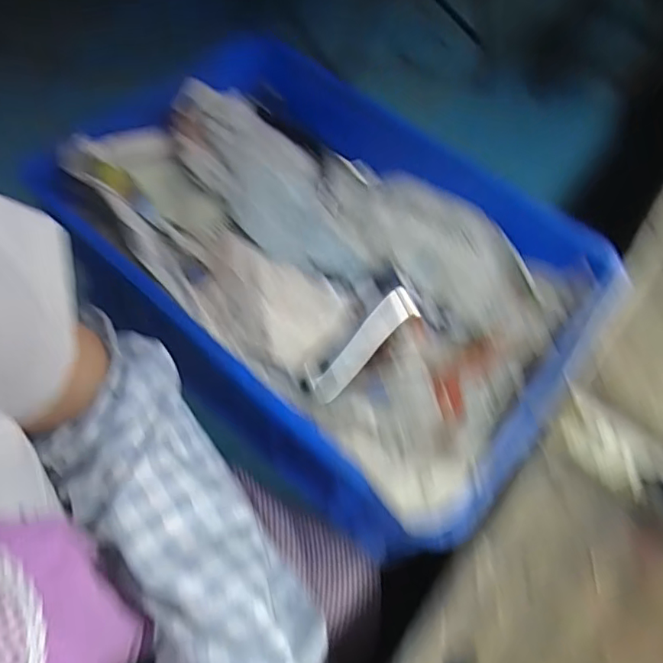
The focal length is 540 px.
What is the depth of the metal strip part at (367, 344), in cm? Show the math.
Edge pixels: (310, 394), (411, 297)
Physical size: about 14.0 cm
Size in the image = sqrt((411 - 310)^2 + (394 - 297)^2) = 140 px
Distance = focal length * physical size / size in the image = 540 * 14.0 / 140 = 54.0 cm
